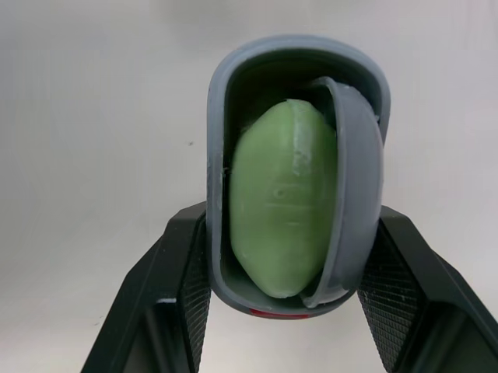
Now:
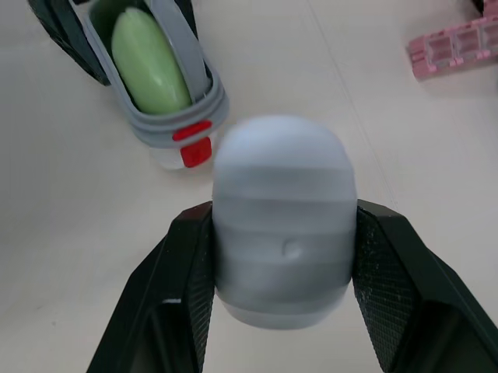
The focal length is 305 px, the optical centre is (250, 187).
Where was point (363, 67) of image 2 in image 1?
out of view
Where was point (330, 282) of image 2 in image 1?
moved
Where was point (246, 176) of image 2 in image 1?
moved
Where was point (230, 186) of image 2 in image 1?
moved
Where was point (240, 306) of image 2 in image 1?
moved
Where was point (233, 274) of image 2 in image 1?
moved
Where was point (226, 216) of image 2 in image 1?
moved
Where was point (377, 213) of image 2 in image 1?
on the gripper
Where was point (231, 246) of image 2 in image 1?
moved
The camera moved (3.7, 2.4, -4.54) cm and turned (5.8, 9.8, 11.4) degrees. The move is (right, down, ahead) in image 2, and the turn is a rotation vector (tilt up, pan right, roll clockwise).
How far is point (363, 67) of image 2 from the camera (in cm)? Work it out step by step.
Same point in image 1: out of view, so can't triangulate
Estimated depth ≈ 24.4 cm
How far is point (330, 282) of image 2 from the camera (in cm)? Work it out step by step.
Same point in image 1: it moved, so can't triangulate
Estimated depth ≈ 7.9 cm
